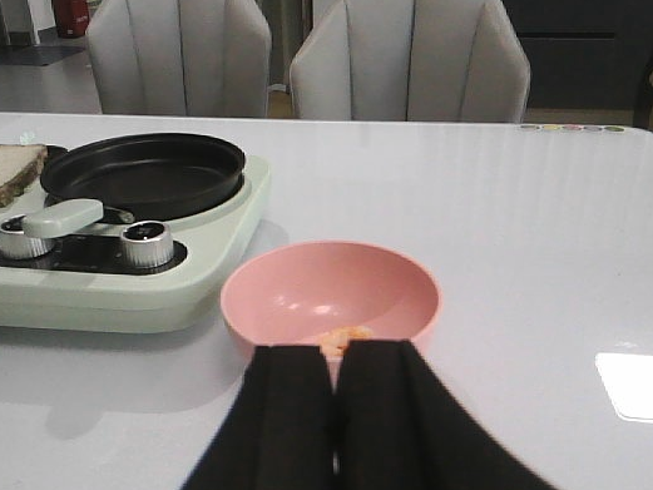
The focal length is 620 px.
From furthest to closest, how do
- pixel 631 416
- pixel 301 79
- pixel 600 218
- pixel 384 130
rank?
pixel 301 79 → pixel 384 130 → pixel 600 218 → pixel 631 416

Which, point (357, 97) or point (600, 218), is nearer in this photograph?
point (600, 218)

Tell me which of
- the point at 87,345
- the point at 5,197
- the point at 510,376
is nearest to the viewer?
the point at 510,376

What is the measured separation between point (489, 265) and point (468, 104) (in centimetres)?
80.7

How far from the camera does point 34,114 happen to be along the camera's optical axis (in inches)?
36.55

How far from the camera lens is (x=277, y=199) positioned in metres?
0.644

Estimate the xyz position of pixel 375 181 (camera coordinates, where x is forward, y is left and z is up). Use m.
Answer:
(0.694, -0.055, 0.072)

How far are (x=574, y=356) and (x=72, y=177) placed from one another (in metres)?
0.420

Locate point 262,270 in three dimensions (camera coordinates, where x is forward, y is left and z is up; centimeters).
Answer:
(40.6, 4.2, -1.6)

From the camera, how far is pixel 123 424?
360mm

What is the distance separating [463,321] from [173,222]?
22.4cm

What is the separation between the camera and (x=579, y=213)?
24.16 inches

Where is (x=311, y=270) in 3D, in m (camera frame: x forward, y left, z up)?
(0.426, 0.010, -0.017)

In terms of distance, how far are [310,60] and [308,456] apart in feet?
4.044

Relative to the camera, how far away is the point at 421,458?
3.35 inches

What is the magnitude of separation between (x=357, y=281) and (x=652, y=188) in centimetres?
41.4

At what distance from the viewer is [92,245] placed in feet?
1.391

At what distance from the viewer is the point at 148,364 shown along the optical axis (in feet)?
1.333

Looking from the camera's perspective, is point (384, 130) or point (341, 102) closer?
point (384, 130)

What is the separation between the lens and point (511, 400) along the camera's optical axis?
0.376 metres

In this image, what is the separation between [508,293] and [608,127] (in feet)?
1.613

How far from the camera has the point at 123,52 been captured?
1655 mm

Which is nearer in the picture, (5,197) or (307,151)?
(5,197)
